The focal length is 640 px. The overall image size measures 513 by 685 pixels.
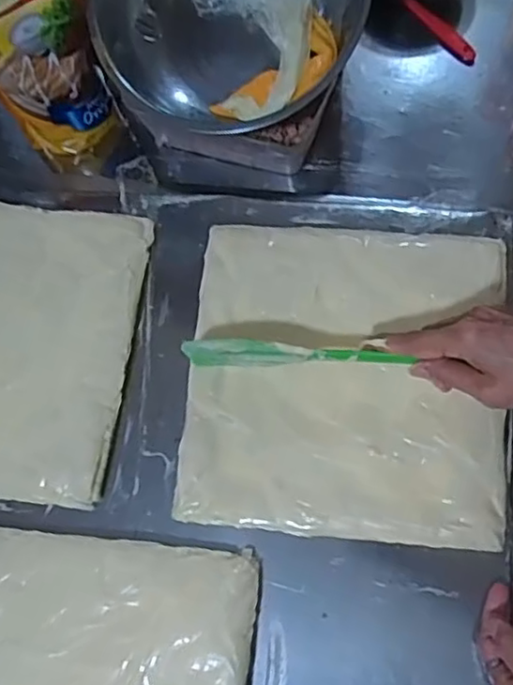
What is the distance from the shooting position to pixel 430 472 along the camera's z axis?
47.2cm

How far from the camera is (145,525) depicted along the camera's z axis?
509 millimetres

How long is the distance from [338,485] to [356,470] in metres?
0.019

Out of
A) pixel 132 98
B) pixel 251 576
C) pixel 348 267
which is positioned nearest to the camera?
pixel 251 576

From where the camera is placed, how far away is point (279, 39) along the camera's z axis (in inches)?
25.17

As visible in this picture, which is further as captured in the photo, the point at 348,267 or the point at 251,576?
the point at 348,267

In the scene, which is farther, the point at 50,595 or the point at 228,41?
the point at 228,41

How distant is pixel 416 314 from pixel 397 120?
0.886 ft

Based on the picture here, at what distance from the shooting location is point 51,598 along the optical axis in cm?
48.9

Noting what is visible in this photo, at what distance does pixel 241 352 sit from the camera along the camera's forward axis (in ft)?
1.586

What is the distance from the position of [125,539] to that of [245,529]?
9.4 cm

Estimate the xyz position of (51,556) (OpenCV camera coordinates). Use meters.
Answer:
(-0.157, 0.166, 0.502)

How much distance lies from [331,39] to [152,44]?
0.599 ft

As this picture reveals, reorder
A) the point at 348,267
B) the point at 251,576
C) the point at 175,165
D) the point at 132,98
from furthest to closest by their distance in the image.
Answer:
1. the point at 175,165
2. the point at 132,98
3. the point at 348,267
4. the point at 251,576

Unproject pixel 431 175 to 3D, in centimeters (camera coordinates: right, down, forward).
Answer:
(18.5, -17.5, 65.7)

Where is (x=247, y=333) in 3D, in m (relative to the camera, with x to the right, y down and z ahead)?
(-0.006, -0.007, 0.530)

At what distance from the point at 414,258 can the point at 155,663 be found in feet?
1.226

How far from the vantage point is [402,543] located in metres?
0.471

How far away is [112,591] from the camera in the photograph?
0.480 m

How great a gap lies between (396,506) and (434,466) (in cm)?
4.2

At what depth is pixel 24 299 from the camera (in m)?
0.554

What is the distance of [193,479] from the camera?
1.658ft

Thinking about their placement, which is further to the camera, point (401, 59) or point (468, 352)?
point (401, 59)
